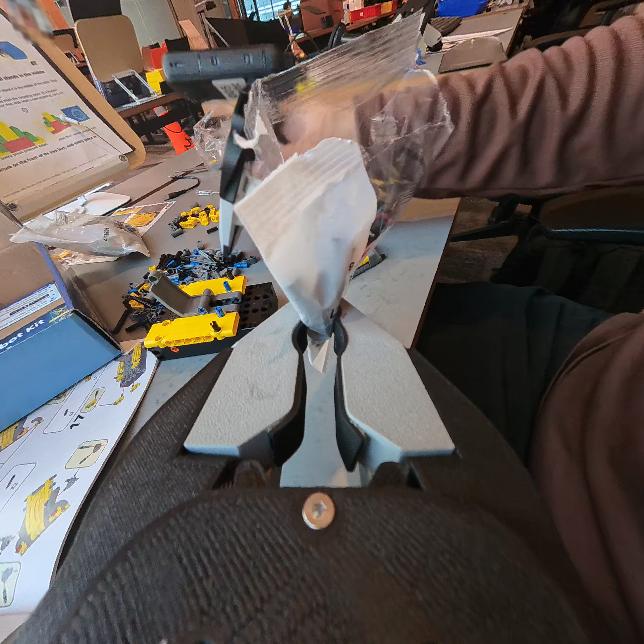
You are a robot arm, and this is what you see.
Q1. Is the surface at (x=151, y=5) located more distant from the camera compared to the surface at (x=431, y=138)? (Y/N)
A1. Y

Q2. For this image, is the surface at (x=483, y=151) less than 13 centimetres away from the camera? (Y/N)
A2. N

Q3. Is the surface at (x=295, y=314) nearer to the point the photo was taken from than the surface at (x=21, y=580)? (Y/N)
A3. Y

